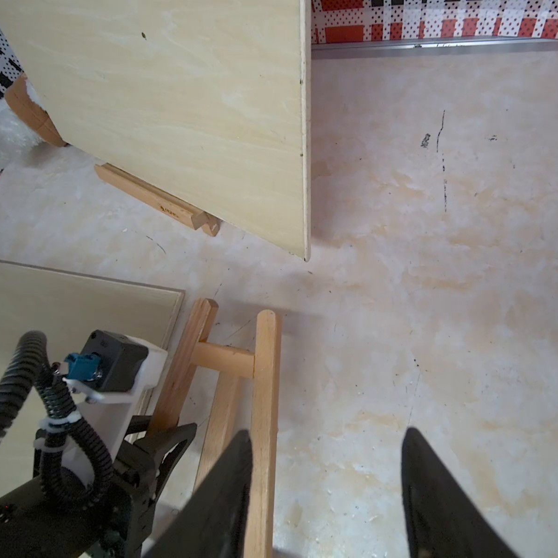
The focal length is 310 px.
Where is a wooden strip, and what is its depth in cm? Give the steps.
Location: (225, 359)
Endpoints: (193, 351), (254, 366)
Size in pixels = √((254 − 193)² + (366 − 351)²) = 63 px
Physical size ≈ 6.5 cm
Distance = focal length × physical size / size in pixels = 310 × 6.5 / 63 = 32.0 cm
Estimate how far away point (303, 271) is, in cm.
38.1
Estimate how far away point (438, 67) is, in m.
0.452
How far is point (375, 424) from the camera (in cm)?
30.9
